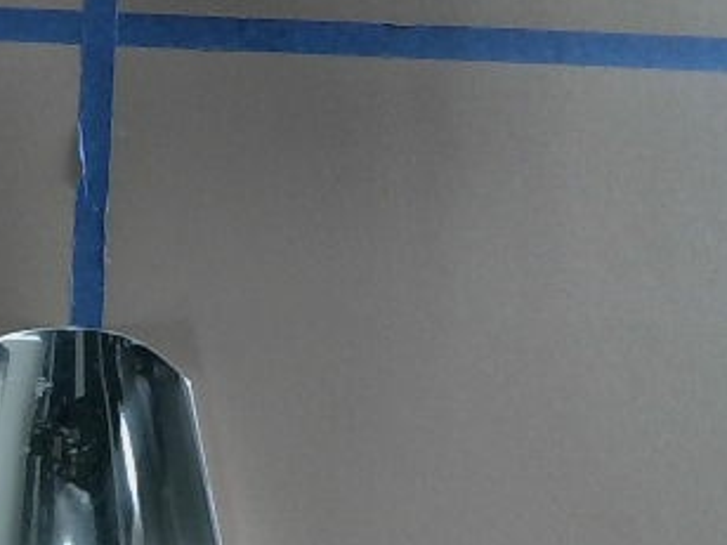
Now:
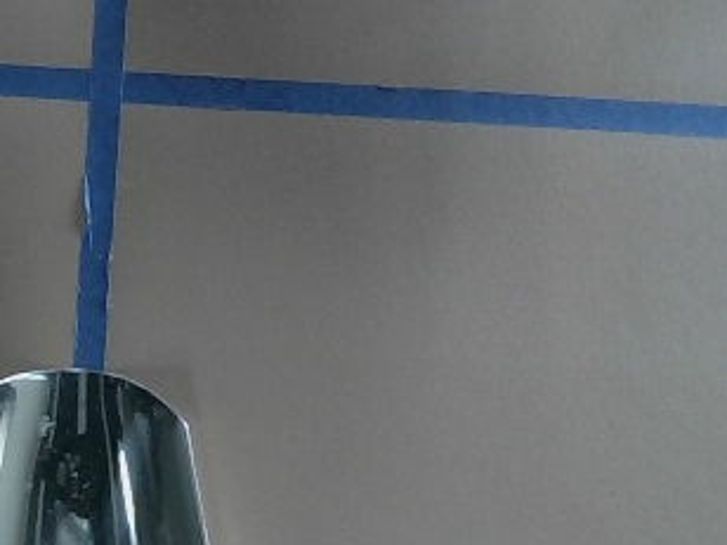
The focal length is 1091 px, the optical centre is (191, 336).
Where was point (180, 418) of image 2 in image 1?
[183, 377]
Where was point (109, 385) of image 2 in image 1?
[108, 344]
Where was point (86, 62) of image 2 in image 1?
[77, 3]
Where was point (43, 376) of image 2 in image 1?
[38, 336]
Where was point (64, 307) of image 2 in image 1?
[59, 263]
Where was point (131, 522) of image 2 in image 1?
[132, 486]
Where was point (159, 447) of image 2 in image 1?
[160, 407]
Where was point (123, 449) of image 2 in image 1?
[124, 411]
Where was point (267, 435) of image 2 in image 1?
[274, 393]
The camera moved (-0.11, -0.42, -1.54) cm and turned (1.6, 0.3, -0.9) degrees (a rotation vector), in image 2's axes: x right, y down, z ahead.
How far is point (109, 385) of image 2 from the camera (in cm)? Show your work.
In image 1: (108, 344)
Lens distortion: small
Without the rotation = (108, 344) rotated by (-1.6, -0.3, 0.9) degrees = (102, 373)
Parallax in y = 373 - 385 = -12 px
Pixels from centre = 373 - 336 = 37 px
Depth = (focal length * move down - pixels from centre * move ahead) / parallax = (1091 * (-0.42) - 37 * (-1.54)) / (-12) = (-458.22 - (-56.98)) / (-12) = -401.24 / (-12) = 33.4 cm
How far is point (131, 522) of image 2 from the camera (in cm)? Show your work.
In image 1: (132, 486)
Lens distortion: small
Without the rotation = (132, 486) rotated by (-1.6, -0.3, 0.9) degrees = (123, 516)
Parallax in x = 123 - 131 = -8 px, too small to triangulate
Depth by eye ~ 32.7 cm
